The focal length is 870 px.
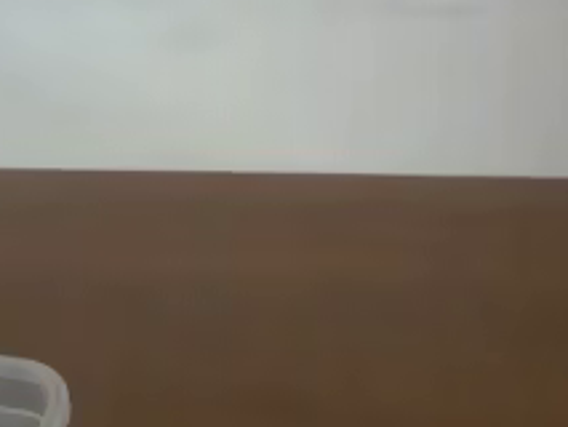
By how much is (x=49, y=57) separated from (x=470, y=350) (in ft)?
1.164

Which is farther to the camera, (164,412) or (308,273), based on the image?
(308,273)

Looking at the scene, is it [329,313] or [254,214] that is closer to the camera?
[329,313]

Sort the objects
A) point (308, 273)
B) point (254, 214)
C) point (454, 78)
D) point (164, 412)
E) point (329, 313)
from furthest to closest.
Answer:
1. point (454, 78)
2. point (254, 214)
3. point (308, 273)
4. point (329, 313)
5. point (164, 412)

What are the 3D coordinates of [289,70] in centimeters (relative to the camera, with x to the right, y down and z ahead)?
(0.1, -9.8, 61.3)

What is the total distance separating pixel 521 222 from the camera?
22.70 inches

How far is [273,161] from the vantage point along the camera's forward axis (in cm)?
64.2

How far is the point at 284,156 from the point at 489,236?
160 millimetres

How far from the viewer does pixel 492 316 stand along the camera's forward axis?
1.549 feet

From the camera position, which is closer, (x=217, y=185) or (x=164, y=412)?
(x=164, y=412)

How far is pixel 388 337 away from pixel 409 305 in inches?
1.35

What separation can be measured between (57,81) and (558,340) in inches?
14.74

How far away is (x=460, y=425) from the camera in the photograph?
0.391m

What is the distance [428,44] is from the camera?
1.983ft

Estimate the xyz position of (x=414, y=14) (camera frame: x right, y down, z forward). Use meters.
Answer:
(0.082, -0.129, 0.597)

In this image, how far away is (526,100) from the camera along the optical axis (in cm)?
62.0

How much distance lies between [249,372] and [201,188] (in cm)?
22.0

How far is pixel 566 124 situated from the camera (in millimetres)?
628

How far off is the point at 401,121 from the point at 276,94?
8.9 cm

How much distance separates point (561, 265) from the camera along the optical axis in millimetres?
527

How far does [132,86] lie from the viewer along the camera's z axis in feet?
2.025

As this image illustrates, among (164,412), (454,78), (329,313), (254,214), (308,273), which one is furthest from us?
(454,78)

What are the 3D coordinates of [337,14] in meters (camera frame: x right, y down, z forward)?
(0.033, -0.131, 0.597)
